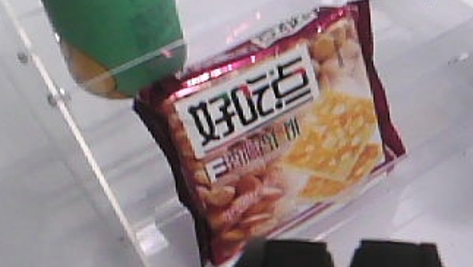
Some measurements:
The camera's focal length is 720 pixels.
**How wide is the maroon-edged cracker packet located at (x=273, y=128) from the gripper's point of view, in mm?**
137

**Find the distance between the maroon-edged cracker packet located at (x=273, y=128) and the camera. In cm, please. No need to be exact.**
40

